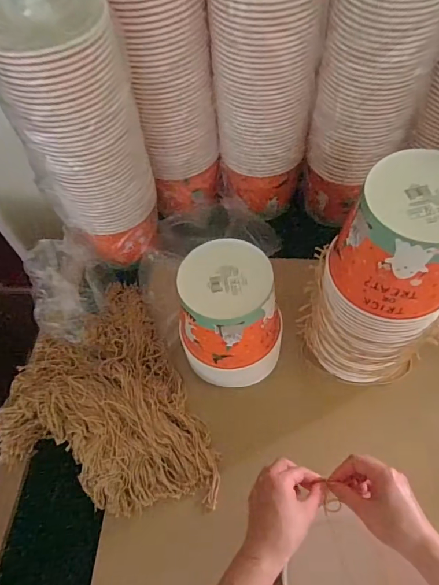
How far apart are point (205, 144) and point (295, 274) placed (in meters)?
0.290

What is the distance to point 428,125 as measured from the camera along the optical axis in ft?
2.233

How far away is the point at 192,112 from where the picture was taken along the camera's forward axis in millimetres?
693

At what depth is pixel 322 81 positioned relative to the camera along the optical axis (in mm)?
666

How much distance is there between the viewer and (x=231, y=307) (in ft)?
1.757

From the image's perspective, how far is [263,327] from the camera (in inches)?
22.21

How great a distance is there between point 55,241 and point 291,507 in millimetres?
649

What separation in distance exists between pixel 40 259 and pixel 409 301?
64.9cm

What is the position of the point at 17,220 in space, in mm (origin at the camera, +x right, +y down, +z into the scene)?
(-647, -224, 1349)

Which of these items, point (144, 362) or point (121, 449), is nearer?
point (121, 449)

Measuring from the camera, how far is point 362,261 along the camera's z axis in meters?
0.470

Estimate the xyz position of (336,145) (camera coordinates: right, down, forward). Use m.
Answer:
(0.195, -0.242, 0.712)

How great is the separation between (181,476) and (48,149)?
0.508m

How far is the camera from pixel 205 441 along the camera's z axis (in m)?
0.633

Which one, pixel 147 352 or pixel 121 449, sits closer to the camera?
pixel 121 449

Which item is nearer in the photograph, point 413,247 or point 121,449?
point 413,247

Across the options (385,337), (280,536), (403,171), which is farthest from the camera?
(385,337)

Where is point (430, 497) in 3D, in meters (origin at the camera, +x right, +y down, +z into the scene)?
(0.322, 0.314, 0.595)

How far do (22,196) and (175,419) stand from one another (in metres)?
1.016

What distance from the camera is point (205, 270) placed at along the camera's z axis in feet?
1.884

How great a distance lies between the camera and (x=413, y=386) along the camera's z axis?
0.670 m

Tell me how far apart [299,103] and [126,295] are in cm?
44.5

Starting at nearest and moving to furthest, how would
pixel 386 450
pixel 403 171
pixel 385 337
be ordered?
pixel 403 171, pixel 385 337, pixel 386 450
